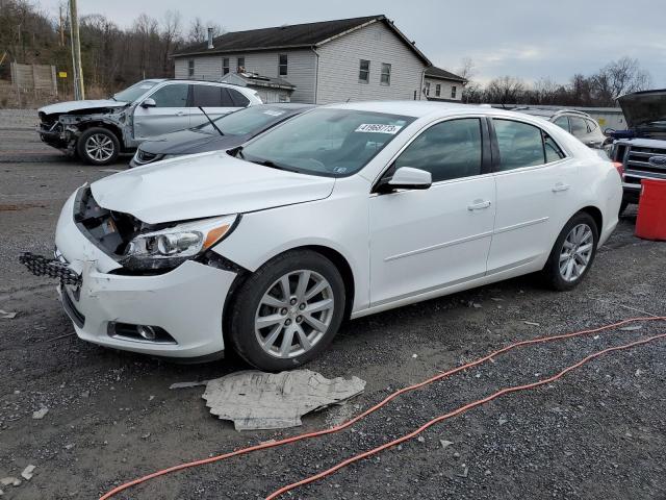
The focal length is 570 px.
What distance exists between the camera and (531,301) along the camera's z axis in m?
5.09

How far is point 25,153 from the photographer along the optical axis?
42.6ft

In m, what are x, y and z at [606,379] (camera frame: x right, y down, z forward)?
(1.79, 0.85, 3.72)

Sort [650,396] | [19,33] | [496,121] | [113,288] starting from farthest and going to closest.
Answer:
[19,33] → [496,121] → [650,396] → [113,288]

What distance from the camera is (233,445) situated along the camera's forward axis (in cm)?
282

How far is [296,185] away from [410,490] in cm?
184

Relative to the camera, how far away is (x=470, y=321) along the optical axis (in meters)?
4.55

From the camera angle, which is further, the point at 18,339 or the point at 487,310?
the point at 487,310

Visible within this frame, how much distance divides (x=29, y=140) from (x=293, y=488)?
1680 cm

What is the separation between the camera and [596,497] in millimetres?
2617

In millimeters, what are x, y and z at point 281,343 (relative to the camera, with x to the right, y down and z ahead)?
(-311, 562, 3428)

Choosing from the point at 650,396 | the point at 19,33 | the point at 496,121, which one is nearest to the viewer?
the point at 650,396

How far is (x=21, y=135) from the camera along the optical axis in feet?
57.6

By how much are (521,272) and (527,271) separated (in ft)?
0.28

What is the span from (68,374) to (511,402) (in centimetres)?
263

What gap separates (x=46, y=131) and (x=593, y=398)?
37.2 ft

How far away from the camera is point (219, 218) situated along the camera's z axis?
10.2ft

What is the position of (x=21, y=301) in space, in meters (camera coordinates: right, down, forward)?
(-2.41, 0.40, 4.39)

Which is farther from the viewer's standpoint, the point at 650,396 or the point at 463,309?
the point at 463,309

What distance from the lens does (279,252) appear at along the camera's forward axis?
321cm

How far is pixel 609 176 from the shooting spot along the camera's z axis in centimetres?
543

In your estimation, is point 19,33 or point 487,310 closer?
point 487,310

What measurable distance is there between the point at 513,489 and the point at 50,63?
48.9 m
